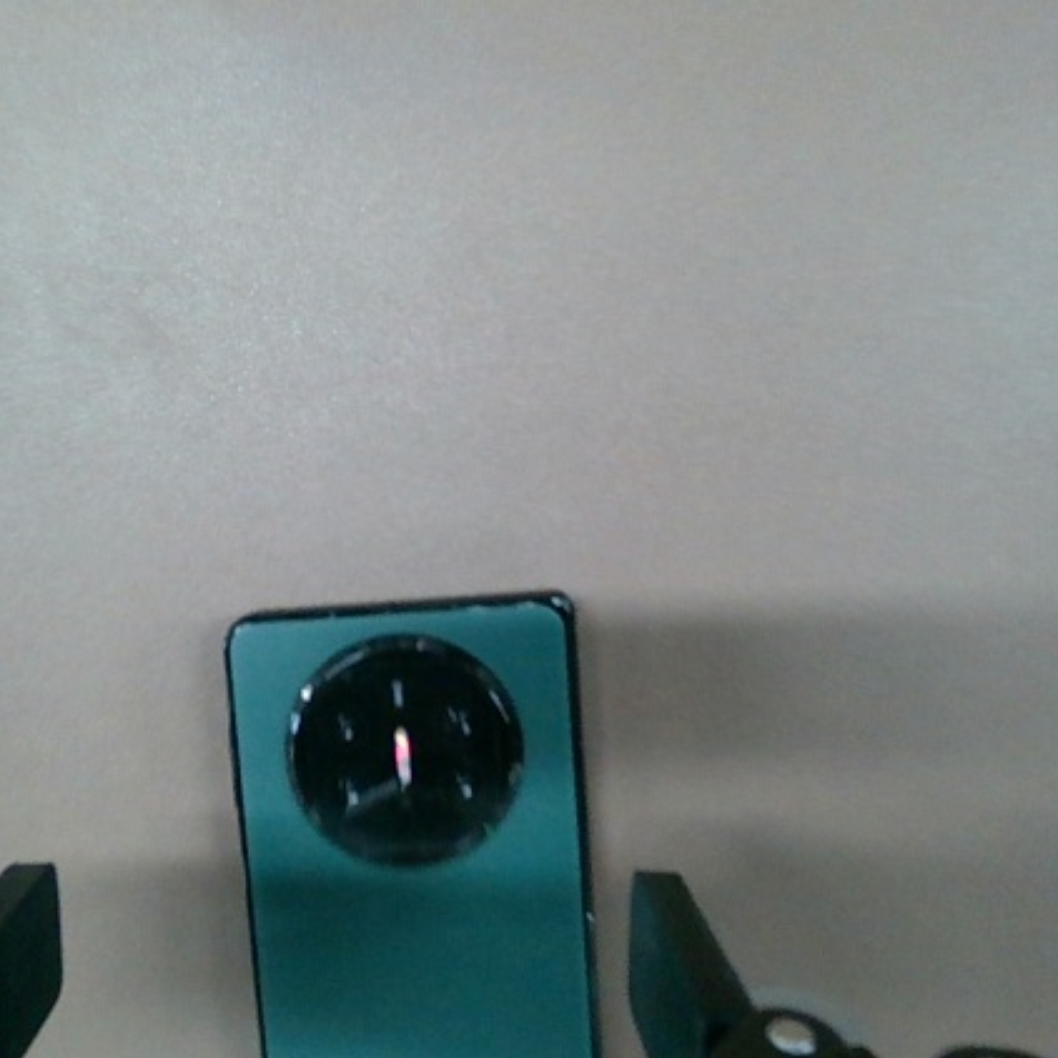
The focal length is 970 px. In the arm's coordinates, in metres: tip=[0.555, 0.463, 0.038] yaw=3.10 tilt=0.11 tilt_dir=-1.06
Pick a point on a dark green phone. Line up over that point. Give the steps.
Dark green phone: at (412, 936)
Where the gripper would land: (372, 833)
Offset right in the picture ~ 0.008 m
Offset up in the picture ~ -0.024 m
Picture right, in the arm's axes = (cos(yaw), sin(yaw)) = (cos(3.10), sin(3.10)) = (-0.999, 0.042)
Picture up, in the arm's axes = (-sin(yaw), cos(yaw)) = (-0.042, -0.999)
Move = offset right * picture right + offset up * picture up = 0.008 * (-0.999, 0.042) + (-0.024) * (-0.042, -0.999) = (-0.007, 0.024) m
Goal = tip + move = (0.555, 0.463) + (-0.007, 0.024) = (0.548, 0.487) m
Length of the move = sqrt((-0.007)**2 + 0.024**2) = 0.025 m
Lined up to begin with (within 0.02 m)? 0.025 >= 0.02, so no
